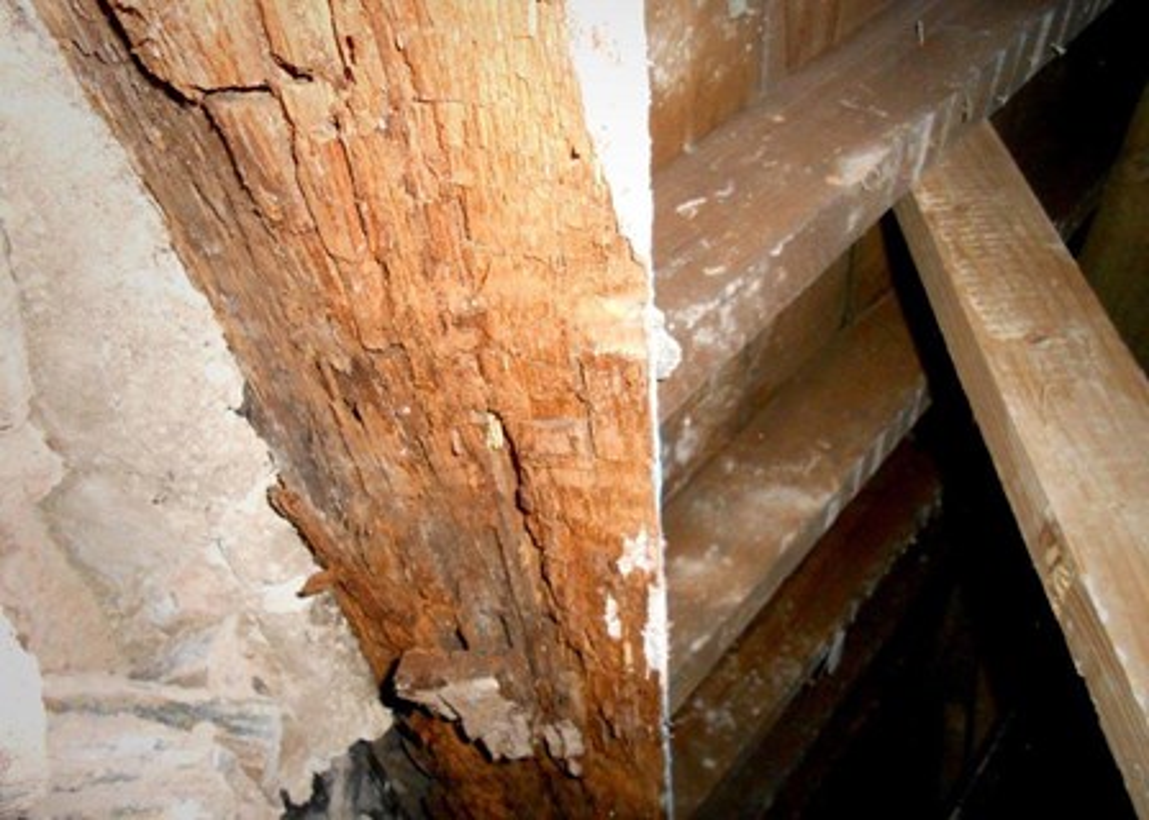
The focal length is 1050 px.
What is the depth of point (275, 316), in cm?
38.6
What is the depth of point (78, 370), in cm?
40.8
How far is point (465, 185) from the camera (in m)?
0.34
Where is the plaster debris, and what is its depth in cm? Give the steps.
Position in the image: (480, 716)
Opposite edges: (403, 688), (532, 744)
Size in pixels = √((532 - 403)² + (744 - 688)²) = 141 px
True size ≈ 7.0 cm
Depth = focal length × true size / size in pixels = 1050 × 7.0 / 141 = 52.1 cm
